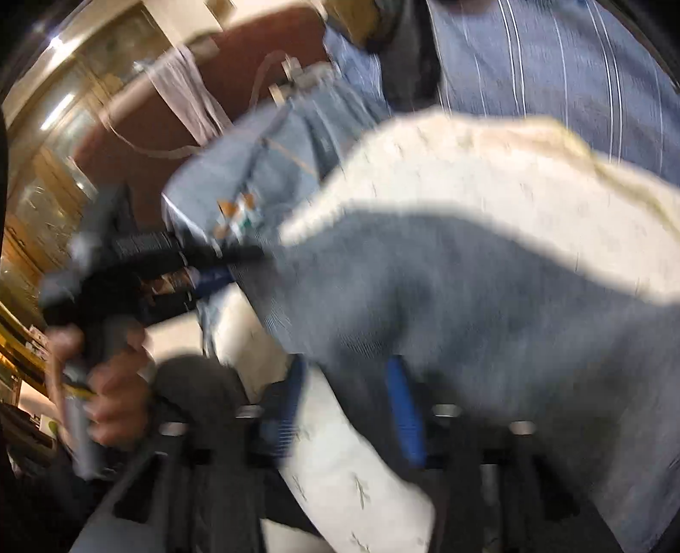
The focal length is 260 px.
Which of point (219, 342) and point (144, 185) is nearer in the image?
point (219, 342)

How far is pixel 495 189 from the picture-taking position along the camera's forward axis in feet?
0.795

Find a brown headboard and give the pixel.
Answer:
(236,66)

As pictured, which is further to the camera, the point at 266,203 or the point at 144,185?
the point at 144,185

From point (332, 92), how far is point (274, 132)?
17.8 centimetres

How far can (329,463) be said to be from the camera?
163 millimetres

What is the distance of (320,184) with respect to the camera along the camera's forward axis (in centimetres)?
42.7

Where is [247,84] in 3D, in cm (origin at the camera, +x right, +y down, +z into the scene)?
(-28.7, -60.2, 62.7)

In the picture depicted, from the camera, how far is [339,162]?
437 mm

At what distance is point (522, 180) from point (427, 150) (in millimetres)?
170

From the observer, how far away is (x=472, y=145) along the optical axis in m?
0.322

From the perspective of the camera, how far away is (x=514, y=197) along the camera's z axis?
222 mm

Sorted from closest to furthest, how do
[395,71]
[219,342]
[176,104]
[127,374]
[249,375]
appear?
1. [127,374]
2. [249,375]
3. [219,342]
4. [395,71]
5. [176,104]

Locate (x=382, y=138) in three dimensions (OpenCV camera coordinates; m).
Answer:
(0.074, -0.246, 0.422)

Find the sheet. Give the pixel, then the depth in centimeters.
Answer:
[490,170], 26.8 centimeters

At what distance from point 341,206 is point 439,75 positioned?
31.6 centimetres

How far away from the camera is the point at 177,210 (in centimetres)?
39.7

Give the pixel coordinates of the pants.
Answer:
(469, 290)

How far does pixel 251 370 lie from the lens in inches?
9.49

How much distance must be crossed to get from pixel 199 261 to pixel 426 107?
0.451 meters
